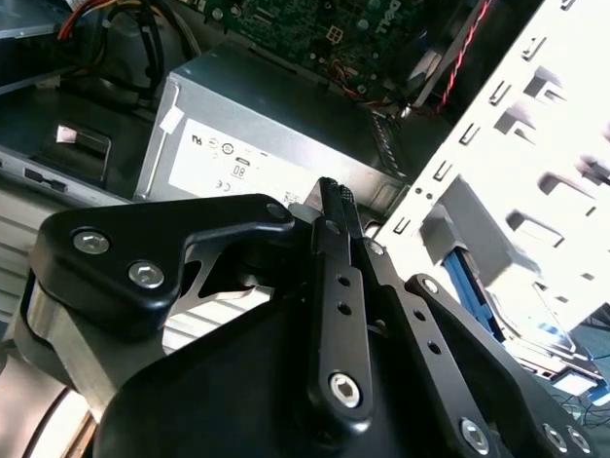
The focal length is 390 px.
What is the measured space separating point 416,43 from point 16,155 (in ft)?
0.821

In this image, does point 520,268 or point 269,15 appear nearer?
point 520,268

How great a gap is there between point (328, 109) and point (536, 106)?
0.202 metres

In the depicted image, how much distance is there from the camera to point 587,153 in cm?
36.5

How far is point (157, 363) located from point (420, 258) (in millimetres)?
409

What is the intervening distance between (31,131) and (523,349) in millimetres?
394

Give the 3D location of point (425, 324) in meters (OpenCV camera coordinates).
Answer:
(0.028, 0.023, 0.091)

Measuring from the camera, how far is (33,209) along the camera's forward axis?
220 mm

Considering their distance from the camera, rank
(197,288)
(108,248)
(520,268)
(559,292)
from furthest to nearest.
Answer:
(559,292), (520,268), (197,288), (108,248)

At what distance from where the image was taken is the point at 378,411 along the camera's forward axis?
7.2 centimetres

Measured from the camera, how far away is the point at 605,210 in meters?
0.400

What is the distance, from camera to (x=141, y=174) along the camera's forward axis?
0.728 feet

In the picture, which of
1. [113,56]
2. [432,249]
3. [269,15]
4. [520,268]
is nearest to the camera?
[520,268]

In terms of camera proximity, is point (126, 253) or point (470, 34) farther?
point (470, 34)

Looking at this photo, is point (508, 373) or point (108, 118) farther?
point (108, 118)

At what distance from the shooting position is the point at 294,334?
82 millimetres

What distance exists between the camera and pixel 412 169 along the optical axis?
24.3 centimetres

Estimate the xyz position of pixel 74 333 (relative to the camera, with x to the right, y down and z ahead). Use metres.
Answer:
(-0.043, 0.020, 0.072)

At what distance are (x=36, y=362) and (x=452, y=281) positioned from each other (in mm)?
344

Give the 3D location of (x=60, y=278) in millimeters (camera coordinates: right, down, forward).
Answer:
(-46, 9, 71)

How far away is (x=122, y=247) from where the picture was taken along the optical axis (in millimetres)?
78

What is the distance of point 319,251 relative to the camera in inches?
4.16

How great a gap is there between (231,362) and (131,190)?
198 millimetres
